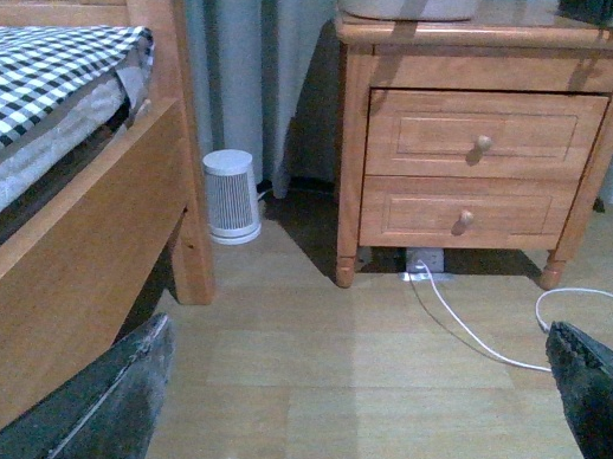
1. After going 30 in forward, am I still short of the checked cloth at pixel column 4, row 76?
no
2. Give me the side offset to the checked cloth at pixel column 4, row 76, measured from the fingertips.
11.1 in to the left
